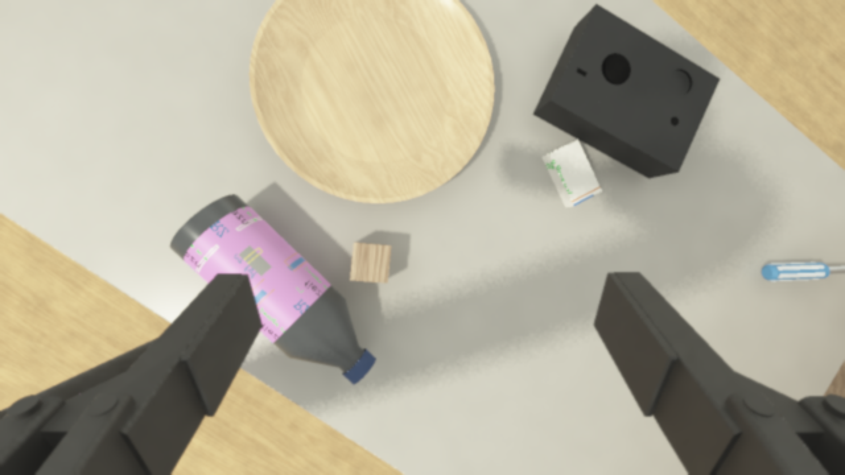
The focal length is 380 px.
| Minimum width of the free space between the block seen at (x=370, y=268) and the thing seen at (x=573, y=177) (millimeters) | 184 |
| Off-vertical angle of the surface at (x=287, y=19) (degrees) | 61 |
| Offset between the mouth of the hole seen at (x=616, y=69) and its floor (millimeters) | 30 |
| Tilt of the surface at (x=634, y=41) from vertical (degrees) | 90 |
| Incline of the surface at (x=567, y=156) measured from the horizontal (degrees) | 0 |
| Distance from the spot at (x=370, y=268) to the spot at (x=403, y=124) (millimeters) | 147 |
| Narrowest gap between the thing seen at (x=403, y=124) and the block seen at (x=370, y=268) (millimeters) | 38 |
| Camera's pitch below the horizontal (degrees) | 83 |
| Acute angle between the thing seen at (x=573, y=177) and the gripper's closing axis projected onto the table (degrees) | 64 |
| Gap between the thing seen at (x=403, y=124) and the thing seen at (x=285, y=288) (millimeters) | 49 |
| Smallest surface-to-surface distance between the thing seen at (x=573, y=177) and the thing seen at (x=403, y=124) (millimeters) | 70 |
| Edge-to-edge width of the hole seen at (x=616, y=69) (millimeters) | 31 |
